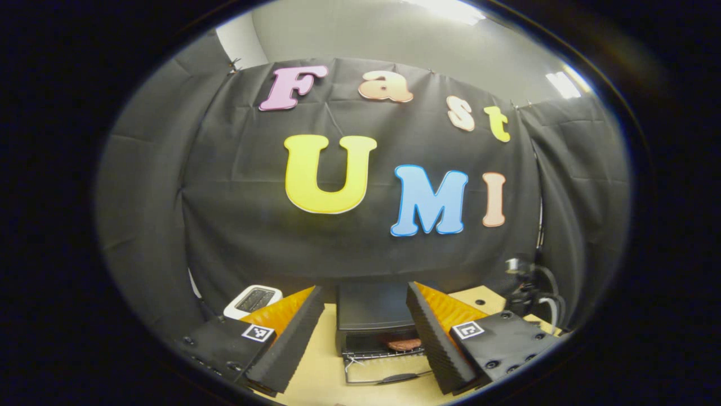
Prompt: is point (240, 206) more distant from the lens than point (446, 92)
(yes/no)
Response: No

Prompt: Tell me the distance from the camera to point (352, 145). Give it in centimetres.
Response: Maybe 64cm.

Prompt: What depth would a depth sensor at the camera report for point (366, 273), in centimetres?
Response: Around 68cm.

Prompt: Which is farther away in this picture, point (235, 264) or point (372, 292)?
Response: Point (235, 264) is the farther one.

Prompt: What's the distance to point (361, 140) from the camera position, in centimetres?
Response: About 65cm from the camera.

